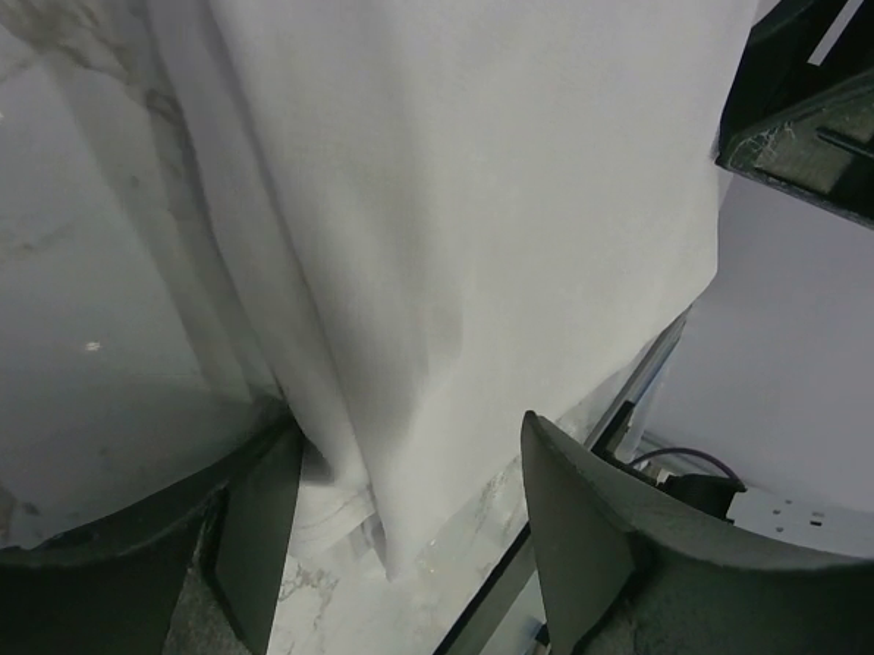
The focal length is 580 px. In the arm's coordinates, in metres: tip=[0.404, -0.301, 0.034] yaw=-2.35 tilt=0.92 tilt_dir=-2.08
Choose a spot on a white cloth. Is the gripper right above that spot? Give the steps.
White cloth: pixel (461, 191)
Going straight down, the gripper lands at: (404, 424)
Offset right in the picture ≈ 0.023 m
Offset up in the picture ≈ 0.055 m
Picture right, in the arm's axes = (cos(yaw), sin(yaw)) = (cos(-2.35), sin(-2.35)) = (-0.703, -0.711)
Picture up, in the arm's axes = (-sin(yaw), cos(yaw)) = (0.711, -0.703)
Move = offset right × picture right + offset up × picture up = 0.023 × (-0.703, -0.711) + 0.055 × (0.711, -0.703) = (0.023, -0.055) m
Target = tip + move = (0.404, -0.301) + (0.023, -0.055) = (0.427, -0.356) m
Distance to move = √(0.023² + (-0.055)²) = 0.060 m
Lined up (within 0.02 m)? 0.060 ≥ 0.02, so no
